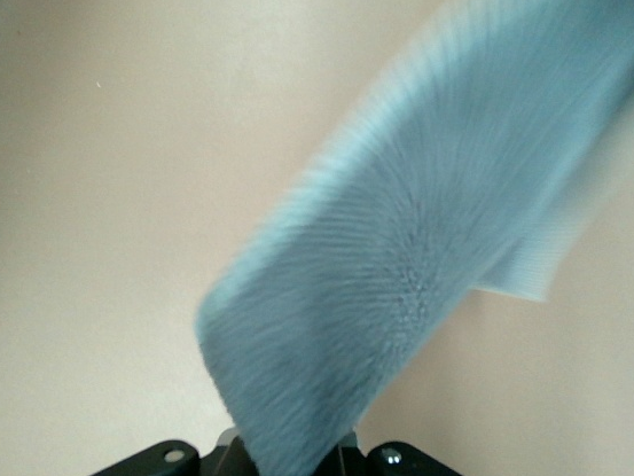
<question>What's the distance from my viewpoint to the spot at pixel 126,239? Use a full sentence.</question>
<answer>The camera depth at the spot at pixel 126,239 is 40 cm.</answer>
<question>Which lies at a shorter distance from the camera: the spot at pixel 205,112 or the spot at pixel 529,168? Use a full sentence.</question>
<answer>Of the spot at pixel 205,112 and the spot at pixel 529,168, the one in front from the camera's view is the spot at pixel 529,168.</answer>
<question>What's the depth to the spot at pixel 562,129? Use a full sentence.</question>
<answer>As far as I can tell, the spot at pixel 562,129 is 18 cm from the camera.</answer>
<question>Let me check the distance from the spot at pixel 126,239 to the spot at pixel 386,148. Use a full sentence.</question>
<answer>The actual distance between the spot at pixel 126,239 and the spot at pixel 386,148 is close to 31 cm.</answer>
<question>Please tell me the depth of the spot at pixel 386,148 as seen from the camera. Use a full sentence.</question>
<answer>Along the camera's viewing axis, the spot at pixel 386,148 is 17 cm out.</answer>
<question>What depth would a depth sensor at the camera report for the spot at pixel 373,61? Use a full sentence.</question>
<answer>From the lens, the spot at pixel 373,61 is about 48 cm away.</answer>
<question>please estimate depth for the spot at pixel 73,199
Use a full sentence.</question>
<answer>Along the camera's viewing axis, the spot at pixel 73,199 is 41 cm out.</answer>
